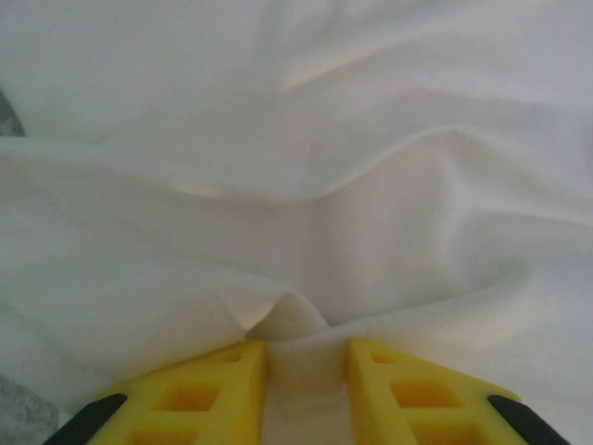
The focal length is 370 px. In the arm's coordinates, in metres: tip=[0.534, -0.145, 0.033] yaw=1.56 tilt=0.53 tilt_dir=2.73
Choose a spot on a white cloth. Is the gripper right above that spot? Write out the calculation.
White cloth: at (303, 175)
Spot straight below the gripper: (306, 359)
Offset right in the image ≈ 0.000 m
Offset up in the image ≈ 0.048 m
Image right, in the arm's axes = (cos(yaw), sin(yaw)) = (cos(1.56), sin(1.56)) = (0.011, 1.000)
Image up, in the arm's axes = (-sin(yaw), cos(yaw)) = (-1.000, 0.011)
Move = offset right × image right + offset up × image up = 0.000 × (0.011, 1.000) + 0.048 × (-1.000, 0.011) = (-0.048, 0.001) m
Target = tip + move = (0.534, -0.145) + (-0.048, 0.001) = (0.486, -0.144) m
Length of the move = √((-0.048)² + 0.001²) = 0.048 m
Lined up (within 0.02 m)? 0.048 ≥ 0.02, so no
